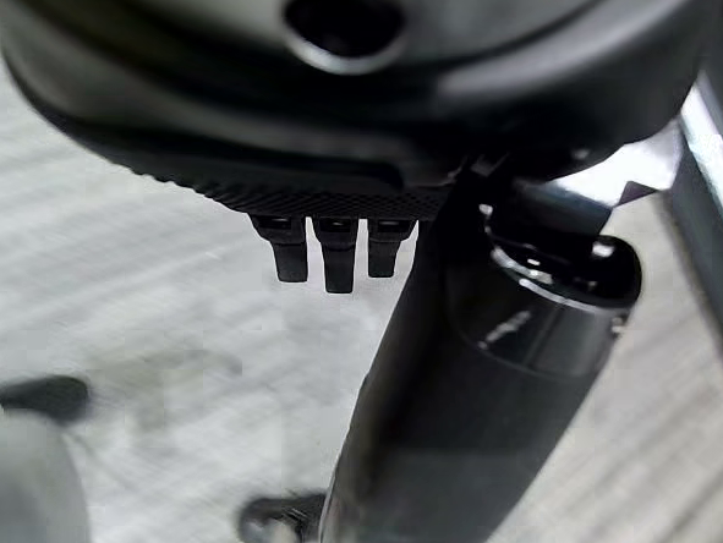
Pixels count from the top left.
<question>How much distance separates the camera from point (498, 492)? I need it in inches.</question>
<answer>3.7</answer>
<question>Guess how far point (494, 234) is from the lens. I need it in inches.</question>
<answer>3.0</answer>
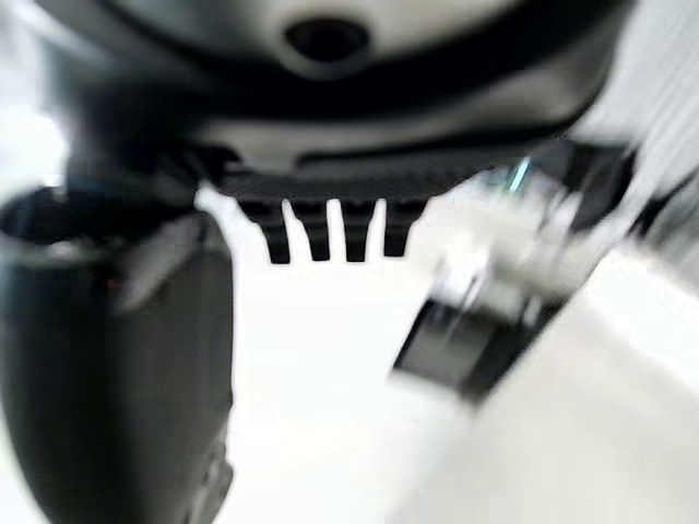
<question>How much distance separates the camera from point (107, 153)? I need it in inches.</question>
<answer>2.4</answer>
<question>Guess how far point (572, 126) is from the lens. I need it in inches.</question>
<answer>2.7</answer>
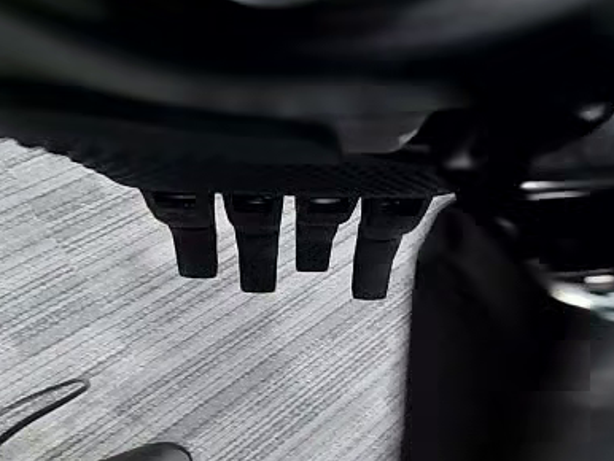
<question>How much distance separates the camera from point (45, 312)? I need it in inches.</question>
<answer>21.9</answer>
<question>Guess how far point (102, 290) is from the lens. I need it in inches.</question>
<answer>22.9</answer>
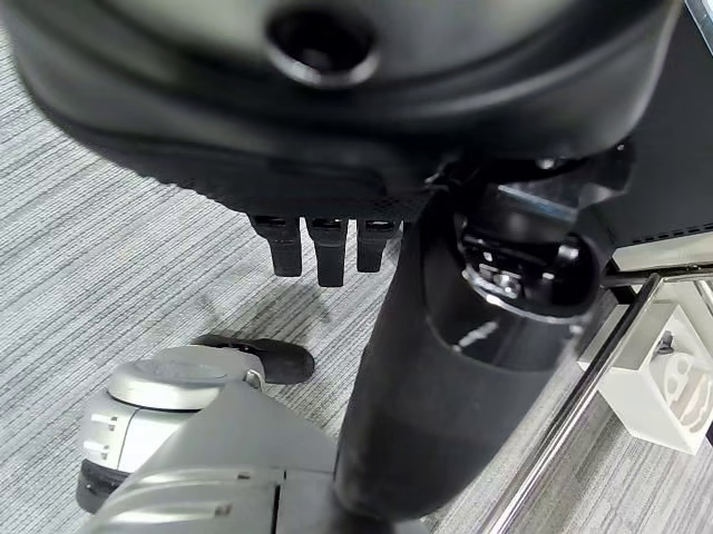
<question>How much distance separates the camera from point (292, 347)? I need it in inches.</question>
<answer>23.9</answer>
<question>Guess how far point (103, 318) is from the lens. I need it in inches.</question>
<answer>21.3</answer>
